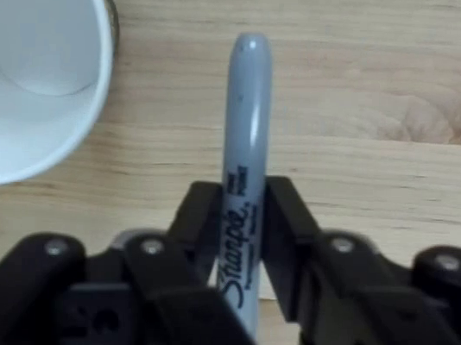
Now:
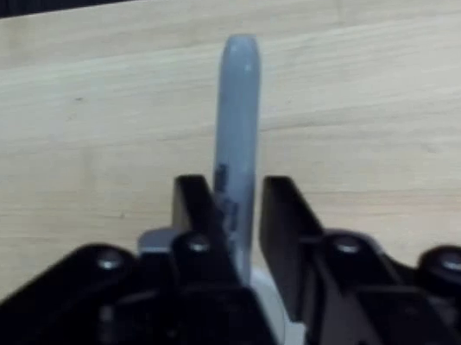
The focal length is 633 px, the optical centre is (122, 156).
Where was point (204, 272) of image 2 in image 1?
on the gripper
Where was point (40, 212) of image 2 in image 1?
out of view
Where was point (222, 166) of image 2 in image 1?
moved
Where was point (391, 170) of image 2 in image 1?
out of view
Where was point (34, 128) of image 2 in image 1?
out of view
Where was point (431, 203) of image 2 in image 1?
out of view
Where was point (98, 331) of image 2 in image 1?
on the gripper
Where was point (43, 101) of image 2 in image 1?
out of view
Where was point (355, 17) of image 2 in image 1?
out of view
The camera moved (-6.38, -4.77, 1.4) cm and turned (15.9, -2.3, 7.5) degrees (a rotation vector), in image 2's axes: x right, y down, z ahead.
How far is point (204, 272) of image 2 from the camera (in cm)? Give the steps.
Match in image 1: it moves with the camera, so can't triangulate
Depth by eye ≈ 11.8 cm
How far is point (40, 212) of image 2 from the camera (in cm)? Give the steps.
Match in image 1: out of view, so can't triangulate
Depth by eye ≈ 30.5 cm
